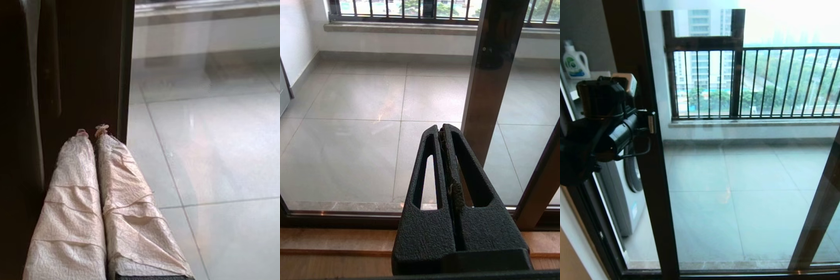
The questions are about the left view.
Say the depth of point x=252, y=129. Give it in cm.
Estimated at 161.5 cm.

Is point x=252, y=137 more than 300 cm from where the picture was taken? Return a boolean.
False

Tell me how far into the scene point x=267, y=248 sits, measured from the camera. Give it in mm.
Its depth is about 1245 mm.

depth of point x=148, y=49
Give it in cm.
Close to 161.0 cm.

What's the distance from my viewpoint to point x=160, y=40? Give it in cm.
Estimated at 161.0 cm.

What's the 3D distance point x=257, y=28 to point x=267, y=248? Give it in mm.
876 mm

